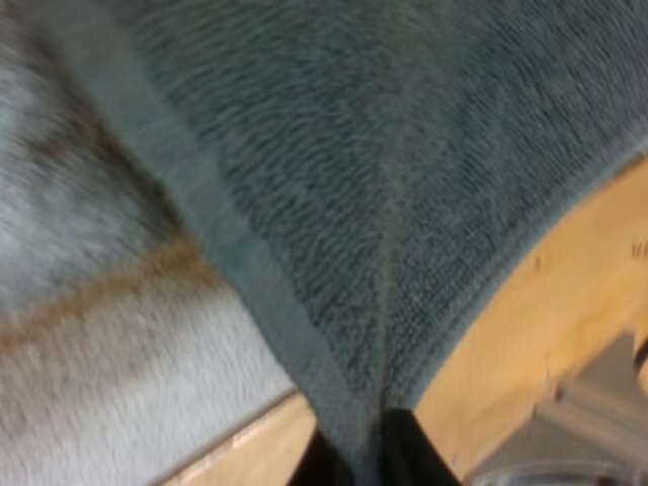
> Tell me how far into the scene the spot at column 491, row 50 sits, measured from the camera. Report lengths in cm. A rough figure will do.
14 cm.
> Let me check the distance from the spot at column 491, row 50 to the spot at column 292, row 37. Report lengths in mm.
About 54 mm, straight-line.
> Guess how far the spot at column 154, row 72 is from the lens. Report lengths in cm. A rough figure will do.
10 cm.
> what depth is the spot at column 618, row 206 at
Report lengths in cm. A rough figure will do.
Roughly 28 cm from the viewpoint.
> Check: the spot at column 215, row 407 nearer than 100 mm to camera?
No.
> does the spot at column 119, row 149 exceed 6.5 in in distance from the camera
No.
